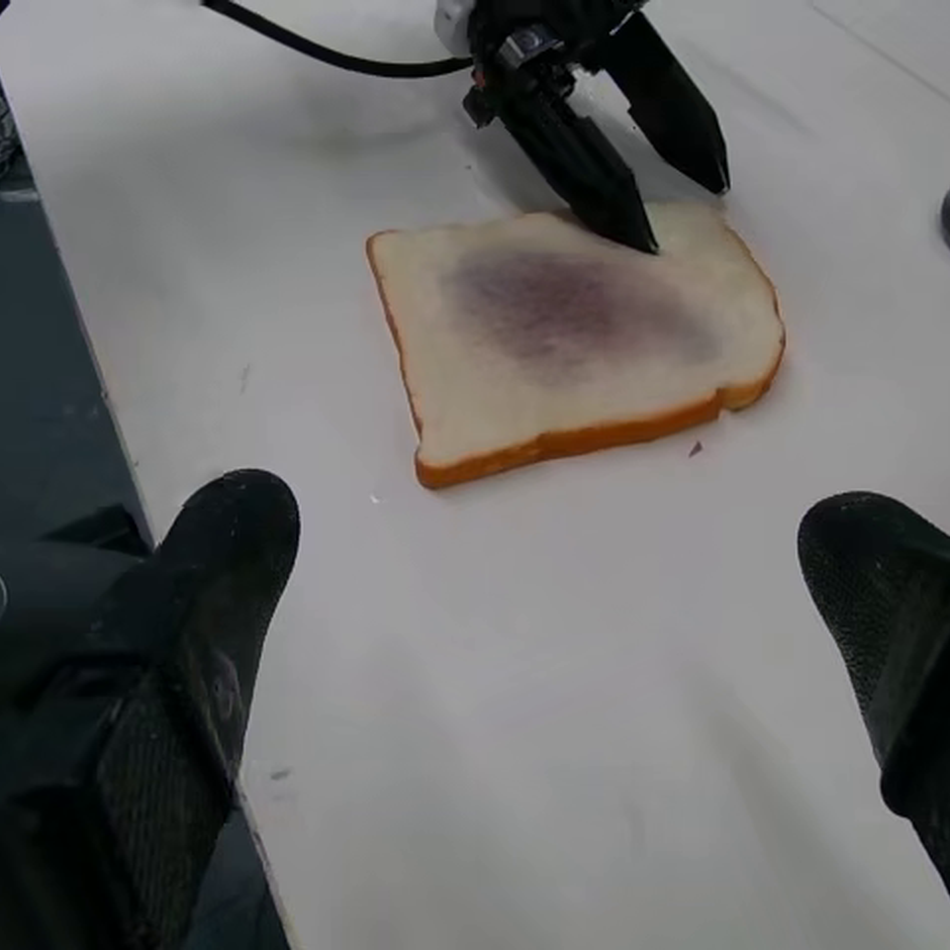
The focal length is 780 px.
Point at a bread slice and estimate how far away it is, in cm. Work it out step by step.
Pixel: (553, 341)
Edges: (400, 362), (767, 281)
Size in the image = √((767 − 400)² + (362 − 281)²) = 376 px
Actual size ≈ 13.3 cm
Distance = focal length × actual size / size in the image = 780 × 13.3 / 376 = 27.6 cm
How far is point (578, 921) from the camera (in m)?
0.182
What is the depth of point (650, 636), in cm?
21.9
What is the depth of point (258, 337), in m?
0.276
